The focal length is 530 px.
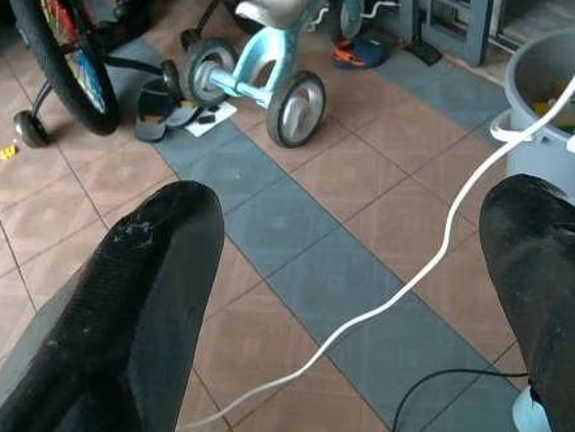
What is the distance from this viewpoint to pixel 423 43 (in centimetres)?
133.5

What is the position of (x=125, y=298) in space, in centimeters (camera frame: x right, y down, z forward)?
(-1.9, 1.0, 6.6)

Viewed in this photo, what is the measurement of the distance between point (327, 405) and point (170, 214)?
87.4cm

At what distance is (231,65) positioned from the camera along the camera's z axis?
1.295m

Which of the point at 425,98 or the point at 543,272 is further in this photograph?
the point at 425,98

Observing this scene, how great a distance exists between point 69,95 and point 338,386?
0.780 metres

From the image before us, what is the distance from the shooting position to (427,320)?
3.065 feet

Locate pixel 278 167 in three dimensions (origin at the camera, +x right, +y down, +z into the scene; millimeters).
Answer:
(-17, -110, 1201)

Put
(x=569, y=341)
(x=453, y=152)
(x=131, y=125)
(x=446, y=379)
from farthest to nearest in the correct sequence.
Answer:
(x=131, y=125) > (x=453, y=152) > (x=446, y=379) > (x=569, y=341)

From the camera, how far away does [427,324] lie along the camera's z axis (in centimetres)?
93.1

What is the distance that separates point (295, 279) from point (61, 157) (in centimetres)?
69.6

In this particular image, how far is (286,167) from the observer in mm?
1197

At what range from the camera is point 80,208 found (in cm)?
122.4

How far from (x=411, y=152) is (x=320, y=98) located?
0.236 m

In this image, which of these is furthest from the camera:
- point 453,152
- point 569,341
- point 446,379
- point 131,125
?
point 131,125

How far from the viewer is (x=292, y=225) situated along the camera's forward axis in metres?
1.102

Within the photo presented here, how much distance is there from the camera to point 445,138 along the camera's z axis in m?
1.159

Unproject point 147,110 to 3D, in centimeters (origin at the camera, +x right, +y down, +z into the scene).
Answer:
(-34.3, -26.4, 133.5)

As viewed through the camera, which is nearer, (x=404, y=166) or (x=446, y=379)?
(x=446, y=379)

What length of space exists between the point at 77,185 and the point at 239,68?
46.4cm

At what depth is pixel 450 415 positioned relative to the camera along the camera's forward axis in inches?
33.29

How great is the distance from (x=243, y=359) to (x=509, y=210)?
912 mm

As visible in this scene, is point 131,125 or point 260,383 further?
point 131,125
